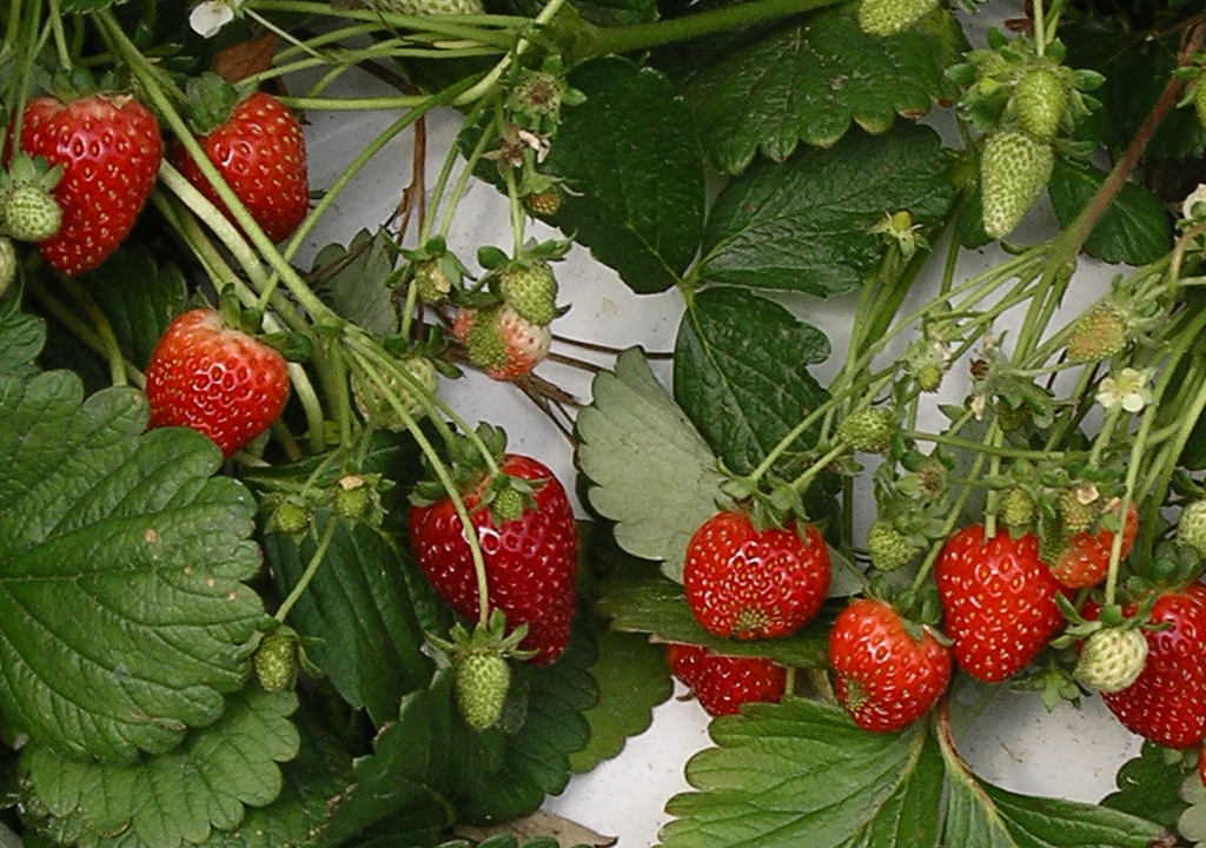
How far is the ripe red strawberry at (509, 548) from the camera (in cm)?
115.4
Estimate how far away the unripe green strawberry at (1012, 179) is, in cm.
109.0
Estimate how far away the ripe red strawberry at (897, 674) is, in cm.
114.6
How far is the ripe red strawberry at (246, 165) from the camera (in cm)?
115.1
